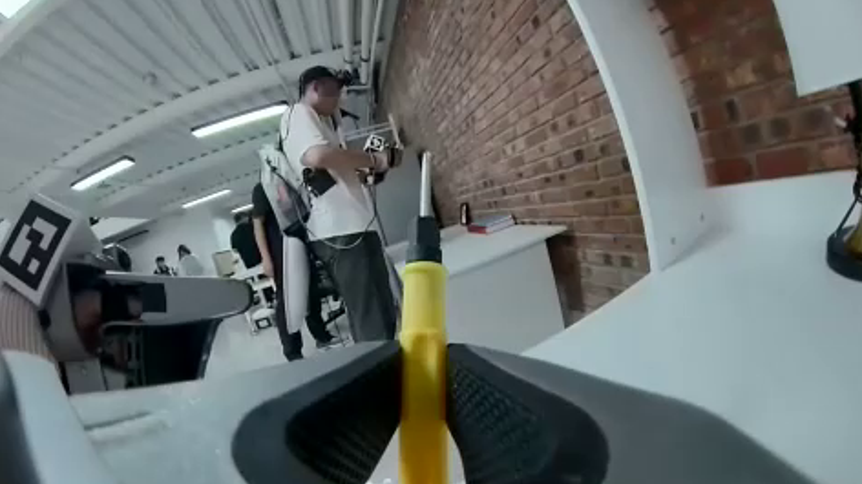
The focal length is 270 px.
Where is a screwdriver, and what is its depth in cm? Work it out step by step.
Location: (422, 371)
Edges: (400, 334), (446, 334)
Size in pixels = 446 - 400 = 46 px
Real size ~ 1.8 cm
Distance = focal length * real size / size in pixels = 270 * 1.8 / 46 = 10.6 cm
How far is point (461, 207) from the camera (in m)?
1.907
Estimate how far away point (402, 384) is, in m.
0.099
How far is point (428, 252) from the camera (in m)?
0.118
